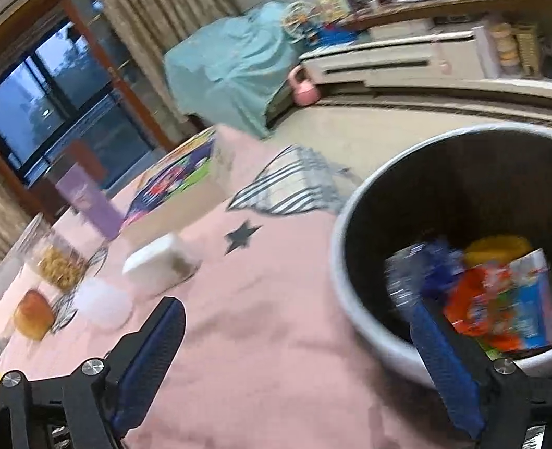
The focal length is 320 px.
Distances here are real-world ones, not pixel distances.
range the spot at column 352, row 81 to the spot at column 399, row 173: 164 centimeters.
white bin in view: Yep.
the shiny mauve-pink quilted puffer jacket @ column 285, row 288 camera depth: Not in the image.
